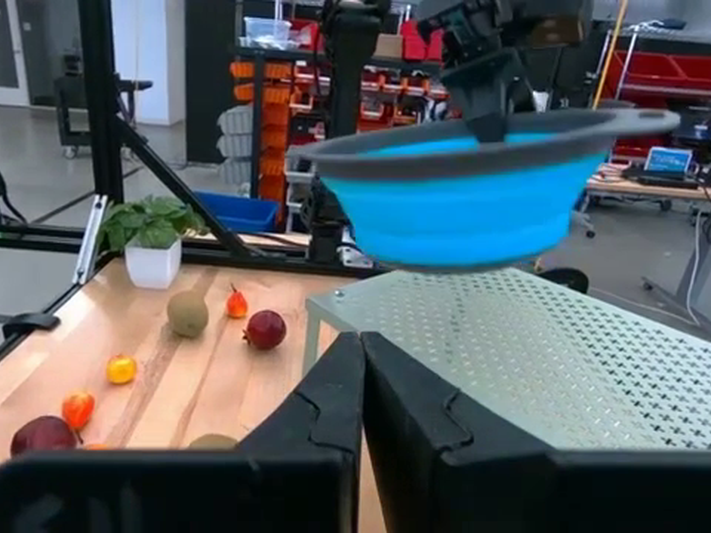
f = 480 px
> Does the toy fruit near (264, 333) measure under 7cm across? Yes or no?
Yes.
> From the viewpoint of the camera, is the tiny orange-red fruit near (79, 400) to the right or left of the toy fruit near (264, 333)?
Left.
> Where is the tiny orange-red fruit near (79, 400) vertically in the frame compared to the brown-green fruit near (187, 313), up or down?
Down.
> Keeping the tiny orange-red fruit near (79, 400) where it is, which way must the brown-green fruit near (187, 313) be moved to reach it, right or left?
Left.
